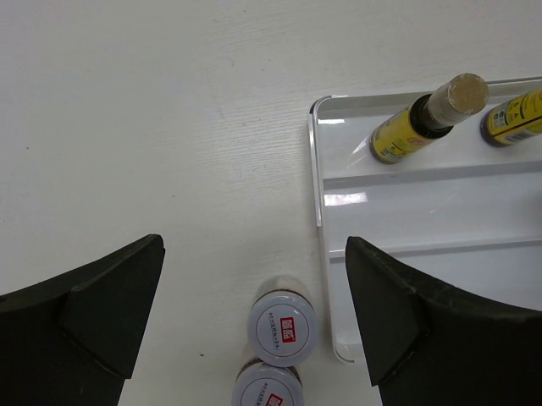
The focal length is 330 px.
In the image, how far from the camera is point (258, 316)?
0.919 feet

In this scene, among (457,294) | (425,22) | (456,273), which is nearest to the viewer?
(457,294)

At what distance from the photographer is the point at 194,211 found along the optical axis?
383 mm

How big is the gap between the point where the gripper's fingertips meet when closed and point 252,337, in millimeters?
161

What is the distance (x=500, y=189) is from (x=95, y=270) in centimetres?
40.9

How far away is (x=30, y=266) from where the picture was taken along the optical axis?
15.32 inches

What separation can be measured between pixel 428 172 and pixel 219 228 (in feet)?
0.79

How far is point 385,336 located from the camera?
0.10 m

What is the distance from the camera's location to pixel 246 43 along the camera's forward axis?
0.39 m

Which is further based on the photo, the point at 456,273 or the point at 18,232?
the point at 18,232

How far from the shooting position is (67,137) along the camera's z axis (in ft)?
1.30

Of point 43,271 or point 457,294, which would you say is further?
point 43,271

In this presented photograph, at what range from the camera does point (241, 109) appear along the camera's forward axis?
0.39 meters

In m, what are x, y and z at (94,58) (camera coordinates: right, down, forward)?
(-0.207, -0.179, 0.400)

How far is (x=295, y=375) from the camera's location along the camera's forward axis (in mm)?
286

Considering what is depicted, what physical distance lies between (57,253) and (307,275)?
0.965 ft

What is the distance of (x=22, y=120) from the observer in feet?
1.31

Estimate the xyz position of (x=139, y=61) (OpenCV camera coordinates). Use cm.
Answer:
(-15.1, -17.5, 39.7)

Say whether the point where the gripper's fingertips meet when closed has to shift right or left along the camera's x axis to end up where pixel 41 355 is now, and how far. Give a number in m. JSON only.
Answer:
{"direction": "left", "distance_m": 0.043}

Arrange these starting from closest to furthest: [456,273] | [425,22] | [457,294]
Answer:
[457,294], [456,273], [425,22]

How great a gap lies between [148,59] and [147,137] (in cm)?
9.5

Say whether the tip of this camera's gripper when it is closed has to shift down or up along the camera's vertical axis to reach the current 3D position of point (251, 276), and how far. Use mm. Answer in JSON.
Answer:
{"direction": "down", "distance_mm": 62}

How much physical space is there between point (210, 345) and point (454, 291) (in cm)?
33.8

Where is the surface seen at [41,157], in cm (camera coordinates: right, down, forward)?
(-26.9, -5.8, 39.6)

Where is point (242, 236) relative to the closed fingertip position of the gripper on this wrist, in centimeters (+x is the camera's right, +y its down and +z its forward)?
(-2.0, 1.8, 23.0)

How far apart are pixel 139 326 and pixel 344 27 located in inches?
15.49

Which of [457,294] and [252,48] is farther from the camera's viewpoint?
[252,48]
